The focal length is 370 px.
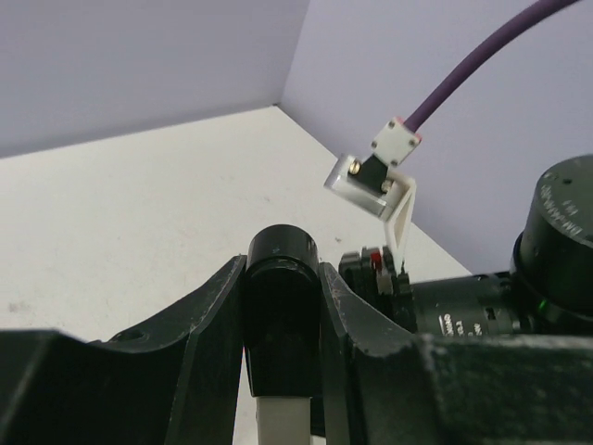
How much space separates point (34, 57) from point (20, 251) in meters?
0.269

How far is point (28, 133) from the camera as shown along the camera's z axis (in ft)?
1.835

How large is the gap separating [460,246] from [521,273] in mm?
584

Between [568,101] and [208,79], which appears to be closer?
[568,101]

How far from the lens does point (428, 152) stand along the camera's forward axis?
69.4 centimetres

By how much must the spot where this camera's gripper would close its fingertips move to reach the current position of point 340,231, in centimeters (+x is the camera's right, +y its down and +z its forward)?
(8.6, -0.9, 49.6)

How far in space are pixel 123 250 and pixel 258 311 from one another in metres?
0.460

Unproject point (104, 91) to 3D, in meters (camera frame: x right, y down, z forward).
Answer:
(-0.314, -0.223, 0.595)

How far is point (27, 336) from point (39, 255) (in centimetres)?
51.4

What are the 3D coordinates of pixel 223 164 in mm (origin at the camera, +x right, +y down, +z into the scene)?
(-132, -115, 678)

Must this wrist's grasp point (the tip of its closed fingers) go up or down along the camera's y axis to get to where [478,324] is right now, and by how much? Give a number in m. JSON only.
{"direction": "down", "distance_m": 0.031}

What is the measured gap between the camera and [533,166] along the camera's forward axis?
0.579 metres

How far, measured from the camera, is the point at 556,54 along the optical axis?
0.512 metres

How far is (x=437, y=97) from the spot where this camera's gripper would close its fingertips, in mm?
103

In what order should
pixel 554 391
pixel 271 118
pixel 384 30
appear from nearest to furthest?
pixel 554 391 < pixel 384 30 < pixel 271 118

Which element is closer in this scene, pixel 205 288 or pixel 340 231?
pixel 205 288

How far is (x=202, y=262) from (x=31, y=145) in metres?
0.346

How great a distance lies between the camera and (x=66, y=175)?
551 mm

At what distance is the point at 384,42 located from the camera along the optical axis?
26.75 inches

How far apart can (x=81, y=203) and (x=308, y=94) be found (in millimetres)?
546

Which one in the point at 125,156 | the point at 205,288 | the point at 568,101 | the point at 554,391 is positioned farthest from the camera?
the point at 125,156

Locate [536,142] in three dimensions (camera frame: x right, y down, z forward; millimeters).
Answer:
(379, -132, 564)

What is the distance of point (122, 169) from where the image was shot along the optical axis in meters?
0.595

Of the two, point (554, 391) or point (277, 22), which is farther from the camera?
point (277, 22)

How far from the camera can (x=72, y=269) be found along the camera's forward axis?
453 millimetres

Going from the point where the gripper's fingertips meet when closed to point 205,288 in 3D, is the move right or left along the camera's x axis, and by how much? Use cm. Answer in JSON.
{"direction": "left", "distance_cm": 2.1}

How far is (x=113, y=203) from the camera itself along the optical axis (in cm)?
54.1
